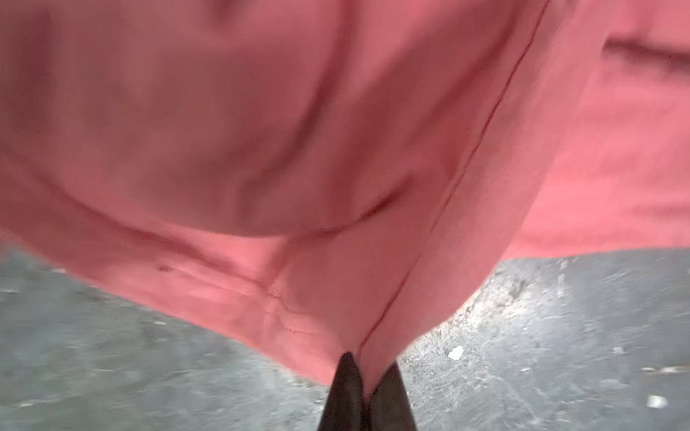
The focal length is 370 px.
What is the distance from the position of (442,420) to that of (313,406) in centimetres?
6.4

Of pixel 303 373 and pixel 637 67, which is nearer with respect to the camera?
pixel 637 67

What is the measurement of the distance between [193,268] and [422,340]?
0.109 metres

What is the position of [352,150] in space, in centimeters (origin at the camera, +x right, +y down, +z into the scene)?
(0.3, -2.4, 14.2)

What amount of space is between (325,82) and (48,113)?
3.88 inches

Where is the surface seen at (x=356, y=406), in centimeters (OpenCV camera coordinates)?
(0.3, 3.5, 7.9)

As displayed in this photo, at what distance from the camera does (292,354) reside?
16.8 centimetres

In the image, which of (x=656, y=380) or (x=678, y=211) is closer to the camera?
(x=678, y=211)

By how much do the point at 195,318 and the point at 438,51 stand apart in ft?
0.465

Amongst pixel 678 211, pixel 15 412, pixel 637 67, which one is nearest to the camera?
pixel 637 67

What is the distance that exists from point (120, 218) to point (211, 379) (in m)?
0.082

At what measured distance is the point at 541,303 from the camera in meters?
0.184

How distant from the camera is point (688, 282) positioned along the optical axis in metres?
0.184

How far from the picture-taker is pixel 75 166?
0.141 meters

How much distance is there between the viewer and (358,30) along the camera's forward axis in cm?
13.1

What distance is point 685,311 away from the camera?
18.7 centimetres

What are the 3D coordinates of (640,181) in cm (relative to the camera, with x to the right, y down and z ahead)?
(12.2, -1.3, 14.6)

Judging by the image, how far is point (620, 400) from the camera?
197 mm

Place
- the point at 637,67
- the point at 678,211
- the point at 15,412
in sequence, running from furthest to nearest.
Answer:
the point at 15,412 > the point at 678,211 > the point at 637,67

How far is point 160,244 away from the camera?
0.155 m

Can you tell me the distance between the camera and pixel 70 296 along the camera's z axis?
0.177m

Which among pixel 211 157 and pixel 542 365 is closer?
pixel 211 157

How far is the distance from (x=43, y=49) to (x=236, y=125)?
0.230ft
